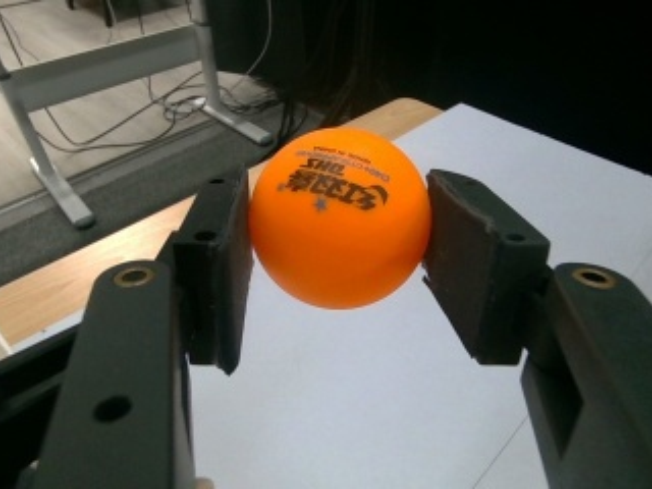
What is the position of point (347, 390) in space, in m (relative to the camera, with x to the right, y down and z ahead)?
(0.015, 0.103, 0.313)

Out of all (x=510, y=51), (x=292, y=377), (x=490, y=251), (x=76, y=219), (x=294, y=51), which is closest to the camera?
(x=490, y=251)

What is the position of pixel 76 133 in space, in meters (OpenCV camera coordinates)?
(-1.103, -0.490, 1.889)

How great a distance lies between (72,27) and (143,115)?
146.9 centimetres

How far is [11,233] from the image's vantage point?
1.385 m

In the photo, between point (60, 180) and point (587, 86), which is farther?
point (60, 180)

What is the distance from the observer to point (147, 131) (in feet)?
6.297

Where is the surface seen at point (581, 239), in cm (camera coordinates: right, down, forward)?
(25.2, -0.5, 44.4)

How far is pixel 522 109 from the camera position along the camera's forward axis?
129.5 cm

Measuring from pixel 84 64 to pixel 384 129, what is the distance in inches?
54.10

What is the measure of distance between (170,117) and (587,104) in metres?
1.661

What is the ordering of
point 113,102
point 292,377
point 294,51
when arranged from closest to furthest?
point 292,377 < point 294,51 < point 113,102

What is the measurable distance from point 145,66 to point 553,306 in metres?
1.920

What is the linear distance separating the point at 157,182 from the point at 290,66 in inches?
29.09

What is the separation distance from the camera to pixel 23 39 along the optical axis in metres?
2.653

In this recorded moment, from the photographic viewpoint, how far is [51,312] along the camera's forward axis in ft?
1.258

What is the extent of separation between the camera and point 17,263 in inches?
50.56

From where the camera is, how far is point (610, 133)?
1131 mm

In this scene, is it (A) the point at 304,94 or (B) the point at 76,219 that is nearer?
(B) the point at 76,219

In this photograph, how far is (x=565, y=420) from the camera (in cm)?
7.0

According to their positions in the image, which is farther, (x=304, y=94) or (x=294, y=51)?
(x=304, y=94)

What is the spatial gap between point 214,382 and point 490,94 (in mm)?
1324

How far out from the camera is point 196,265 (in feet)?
0.250
